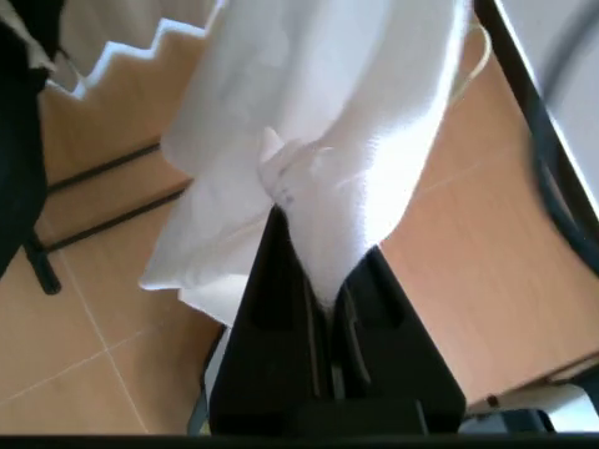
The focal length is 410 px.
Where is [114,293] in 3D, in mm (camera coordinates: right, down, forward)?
(-549, 204, 1182)

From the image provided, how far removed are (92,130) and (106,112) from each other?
0.224 ft

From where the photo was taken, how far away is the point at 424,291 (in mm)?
1400

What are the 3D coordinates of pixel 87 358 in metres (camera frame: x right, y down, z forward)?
(-0.614, 0.389, 1.152)

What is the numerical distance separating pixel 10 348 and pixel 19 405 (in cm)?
16.2

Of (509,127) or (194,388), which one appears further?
(509,127)

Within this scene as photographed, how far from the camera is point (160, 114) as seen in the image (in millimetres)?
1255

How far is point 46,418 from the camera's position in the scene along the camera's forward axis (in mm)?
1113

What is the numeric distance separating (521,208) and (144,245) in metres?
1.31

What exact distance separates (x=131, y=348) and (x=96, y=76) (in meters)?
0.83

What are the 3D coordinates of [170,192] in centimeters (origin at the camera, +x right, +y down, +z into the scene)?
(-39.7, -9.9, 123.8)

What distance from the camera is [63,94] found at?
1.20 m

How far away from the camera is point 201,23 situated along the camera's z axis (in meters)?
1.26

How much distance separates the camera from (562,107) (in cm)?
143.4

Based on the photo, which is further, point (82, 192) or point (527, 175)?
point (527, 175)

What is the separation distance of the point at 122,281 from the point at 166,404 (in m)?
0.39

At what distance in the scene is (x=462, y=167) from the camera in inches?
58.23

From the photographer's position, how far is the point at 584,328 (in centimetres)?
152.6

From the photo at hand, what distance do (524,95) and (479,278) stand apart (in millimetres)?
695

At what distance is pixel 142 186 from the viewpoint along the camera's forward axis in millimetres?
1223

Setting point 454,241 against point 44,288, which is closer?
point 44,288
